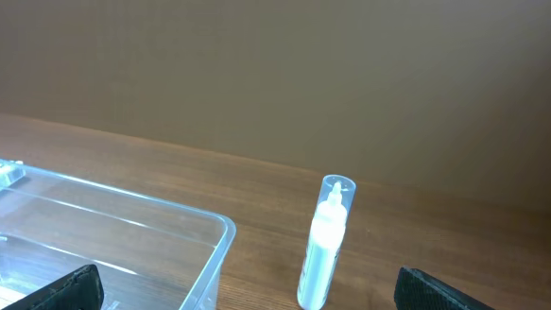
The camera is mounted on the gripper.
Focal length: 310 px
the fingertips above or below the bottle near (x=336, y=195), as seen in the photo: below
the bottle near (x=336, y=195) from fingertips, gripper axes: 6.9 cm right; 6.2 cm down; 16.5 cm forward
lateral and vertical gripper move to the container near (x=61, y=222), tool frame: 24.9 cm left; 15.0 cm down
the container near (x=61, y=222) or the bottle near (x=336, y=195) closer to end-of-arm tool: bottle
